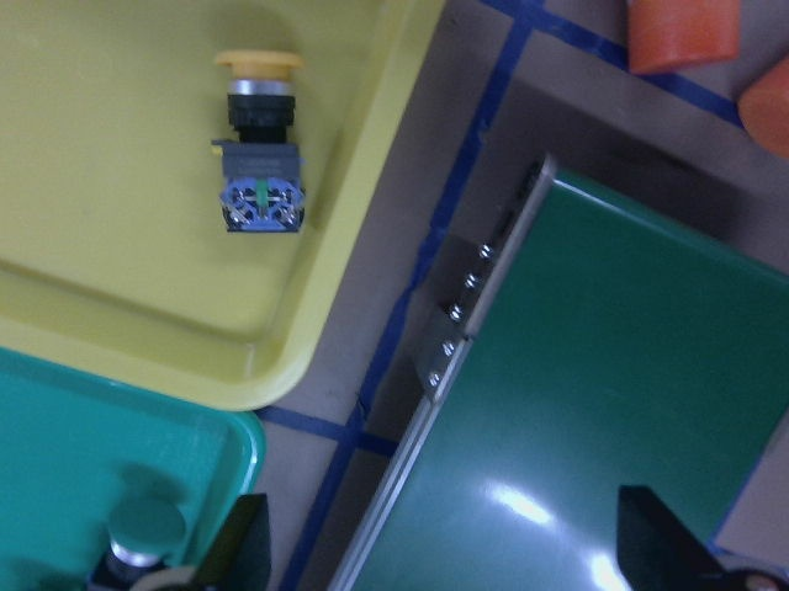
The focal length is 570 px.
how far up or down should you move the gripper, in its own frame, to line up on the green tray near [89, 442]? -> down 3.4 centimeters
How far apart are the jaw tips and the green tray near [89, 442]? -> approx. 22.2 centimeters
